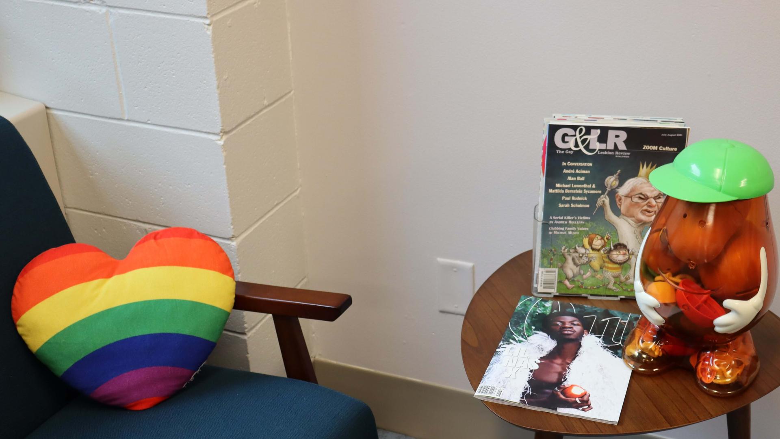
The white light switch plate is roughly 7 centimeters across.
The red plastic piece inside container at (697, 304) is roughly 5 centimeters across.
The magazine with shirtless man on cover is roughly 20 centimeters across.
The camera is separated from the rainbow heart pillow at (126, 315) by 177 centimeters.
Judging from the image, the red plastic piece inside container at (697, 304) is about 8 centimeters long.
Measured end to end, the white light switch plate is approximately 11 centimeters.
